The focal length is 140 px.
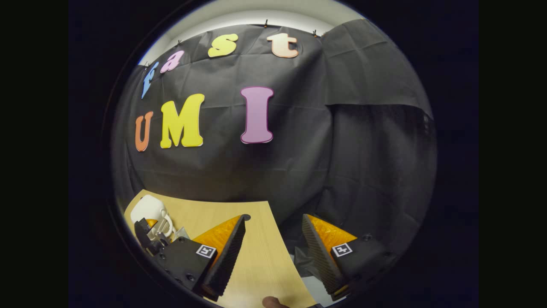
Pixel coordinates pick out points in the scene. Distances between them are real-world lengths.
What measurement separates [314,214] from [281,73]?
1144 mm

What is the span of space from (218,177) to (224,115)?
38.5 cm

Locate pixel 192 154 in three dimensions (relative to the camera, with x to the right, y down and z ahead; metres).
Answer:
(-0.427, -0.078, 0.688)

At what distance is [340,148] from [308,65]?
671 mm

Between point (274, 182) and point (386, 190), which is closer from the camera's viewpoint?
point (386, 190)

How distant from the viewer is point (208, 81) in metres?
0.591

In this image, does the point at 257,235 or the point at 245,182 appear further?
the point at 245,182

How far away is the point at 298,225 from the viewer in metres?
1.007

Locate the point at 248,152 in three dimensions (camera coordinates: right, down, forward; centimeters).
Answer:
(-11.9, -9.3, 75.0)

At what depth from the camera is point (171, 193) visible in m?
0.723

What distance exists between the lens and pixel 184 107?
1.966 feet

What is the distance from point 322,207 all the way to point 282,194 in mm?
368

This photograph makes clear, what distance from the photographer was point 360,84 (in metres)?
0.527

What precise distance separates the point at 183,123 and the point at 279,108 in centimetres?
53.9

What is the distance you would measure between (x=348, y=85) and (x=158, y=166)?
1271mm

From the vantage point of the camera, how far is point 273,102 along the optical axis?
2.305 feet

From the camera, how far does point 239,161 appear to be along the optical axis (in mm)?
753

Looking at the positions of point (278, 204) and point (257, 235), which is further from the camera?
point (278, 204)

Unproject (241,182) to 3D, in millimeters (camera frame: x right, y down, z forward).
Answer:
(-167, 99, 788)

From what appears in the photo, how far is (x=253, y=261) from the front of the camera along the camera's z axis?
0.392 metres

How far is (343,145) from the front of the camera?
30.87 inches
